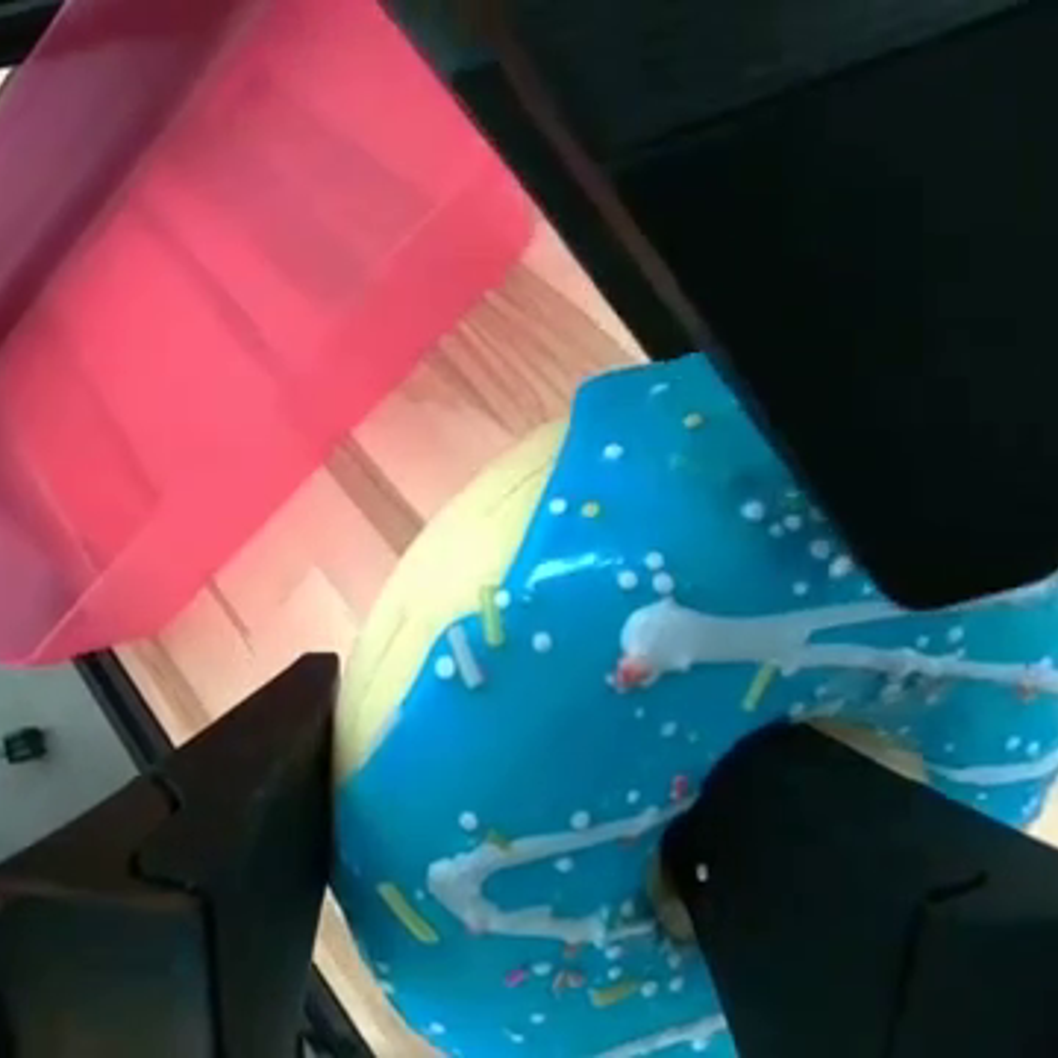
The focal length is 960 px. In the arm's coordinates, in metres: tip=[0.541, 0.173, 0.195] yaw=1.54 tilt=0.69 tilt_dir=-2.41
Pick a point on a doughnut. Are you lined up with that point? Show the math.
Doughnut: at (700, 706)
Where the gripper would land, going straight down: (499, 695)
Offset right in the picture ≈ 0.027 m
Offset up in the picture ≈ 0.001 m
Picture right, in the arm's axes = (cos(yaw), sin(yaw)) = (cos(1.54), sin(1.54)) = (0.031, 1.000)
Picture up, in the arm's axes = (-sin(yaw), cos(yaw)) = (-1.000, 0.031)
Move = offset right · picture right + offset up · picture up = 0.027 · (0.031, 1.000) + 0.001 · (-1.000, 0.031) = (0.000, 0.027) m
Goal = tip + move = (0.541, 0.173) + (0.000, 0.027) = (0.541, 0.200) m
Distance to move = √(0.000² + 0.027²) = 0.027 m
Lined up (within 0.02 m)? 0.027 ≥ 0.02, so no
